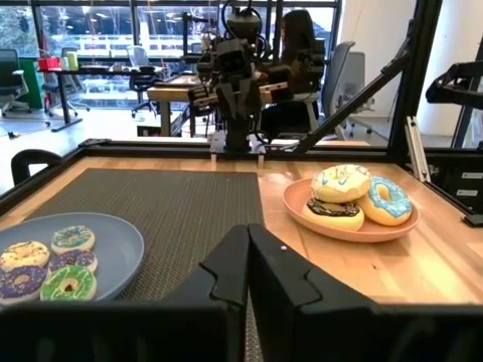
Say someone nudges the light blue donut at x=396, y=205 straight away from the middle of the picture. Would it slide left or right?

Right.

Relative to the light blue donut at x=396, y=205, is steering to the right a move toward or away from it?

Toward.

